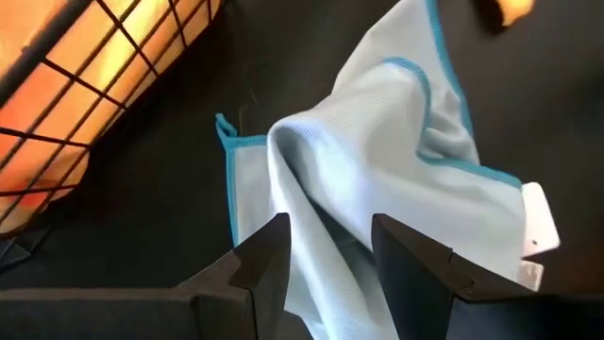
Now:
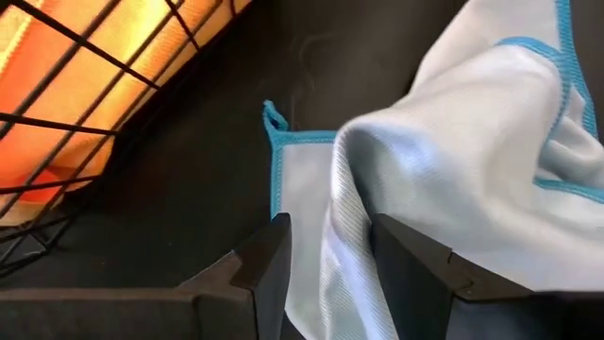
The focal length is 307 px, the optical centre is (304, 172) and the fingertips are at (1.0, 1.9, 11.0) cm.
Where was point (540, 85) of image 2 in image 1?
[408, 90]
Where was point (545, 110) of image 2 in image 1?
[414, 107]
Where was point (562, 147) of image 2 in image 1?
[437, 133]
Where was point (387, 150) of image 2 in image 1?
[306, 142]
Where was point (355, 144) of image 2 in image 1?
[282, 139]
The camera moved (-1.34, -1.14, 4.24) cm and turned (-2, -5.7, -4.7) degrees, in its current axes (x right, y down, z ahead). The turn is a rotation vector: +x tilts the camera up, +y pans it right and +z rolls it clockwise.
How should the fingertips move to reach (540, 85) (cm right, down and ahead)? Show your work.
In image 1: (408, 90)
Lens distortion: small
Corrected for the turn = (408, 90) rotated by (2, 5.7, 4.7) degrees = (452, 85)
Parallax in x = 452 − 540 = -88 px
Pixels from centre = 452 − 304 = 148 px
Depth = (focal length × move right − pixels from centre × move ahead) / parallax = (307 × (-1.34) − 148 × 4.24) / (-88) = (-411.38 − 627.52) / (-88) = -1038.9 / (-88) = 11.8 cm
Right of the camera = (x − centre x) × depth / focal length = (540 − 304) × 11.8 / 307 = 9.1 cm
Down from the camera = (y − centre y) × depth / focal length = (85 − 172) × 11.8 / 307 = -3.3 cm
Offset = (right, down, depth) − fingertips = (9.1, -3.3, 11.8) − (1.0, 1.9, 11.0) = (8.1, -5.2, 0.8) cm
Would closing now pinch that exact spot? no
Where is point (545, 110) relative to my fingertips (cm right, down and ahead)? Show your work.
In image 1: (414, 107)
Lens distortion: small
Corrected for the turn = (414, 107) rotated by (2, 5.7, 4.7) degrees = (457, 104)
Parallax in x = 457 − 545 = -88 px
Pixels from centre = 457 − 304 = 153 px
Depth = (focal length × move right − pixels from centre × move ahead) / parallax = (307 × (-1.34) − 153 × 4.24) / (-88) = (-411.38 − 648.72) / (-88) = -1060.1 / (-88) = 12.0 cm
Right of the camera ≈ 9.6 cm
Down from the camera ≈ -2.5 cm
Offset = (right, down, depth) − fingertips = (9.6, -2.5, 12.0) − (1.0, 1.9, 11.0) = (8.6, -4.4, 1.0) cm
Would closing now pinch that exact spot? no
